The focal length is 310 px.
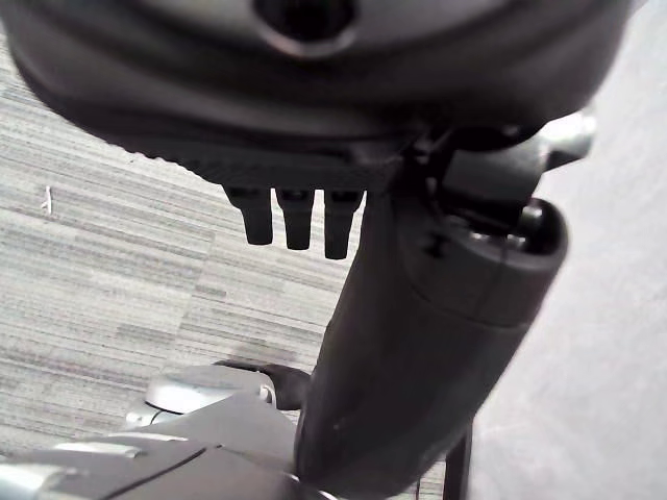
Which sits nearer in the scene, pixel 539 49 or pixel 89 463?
pixel 539 49

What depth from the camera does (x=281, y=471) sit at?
15.2 centimetres

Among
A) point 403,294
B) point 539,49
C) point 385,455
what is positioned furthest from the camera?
point 385,455

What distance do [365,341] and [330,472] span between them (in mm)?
67

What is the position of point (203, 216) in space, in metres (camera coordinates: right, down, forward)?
(-0.260, -0.092, 0.628)

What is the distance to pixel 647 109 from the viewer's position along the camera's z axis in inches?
16.75

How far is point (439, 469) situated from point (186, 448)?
2.025 ft

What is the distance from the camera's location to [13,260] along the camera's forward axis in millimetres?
516

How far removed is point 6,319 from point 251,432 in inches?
21.97

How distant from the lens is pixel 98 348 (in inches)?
20.26

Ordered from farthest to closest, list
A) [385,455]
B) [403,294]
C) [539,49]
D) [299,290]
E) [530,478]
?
[299,290] > [530,478] > [385,455] > [403,294] > [539,49]

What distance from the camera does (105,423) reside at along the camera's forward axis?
0.490m

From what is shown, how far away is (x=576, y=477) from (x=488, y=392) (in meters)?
0.499

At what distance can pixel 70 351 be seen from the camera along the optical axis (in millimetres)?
503

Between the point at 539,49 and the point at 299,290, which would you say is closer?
the point at 539,49

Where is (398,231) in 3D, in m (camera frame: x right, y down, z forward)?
(0.012, -0.006, 0.057)

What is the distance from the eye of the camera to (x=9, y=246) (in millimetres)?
520

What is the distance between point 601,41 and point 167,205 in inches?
26.86

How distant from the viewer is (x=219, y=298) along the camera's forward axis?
1.931 feet

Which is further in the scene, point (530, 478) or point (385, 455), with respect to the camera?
point (530, 478)

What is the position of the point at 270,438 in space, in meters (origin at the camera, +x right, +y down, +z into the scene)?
(-0.037, 0.105, 0.187)

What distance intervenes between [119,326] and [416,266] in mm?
617

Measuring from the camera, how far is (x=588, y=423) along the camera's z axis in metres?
0.405
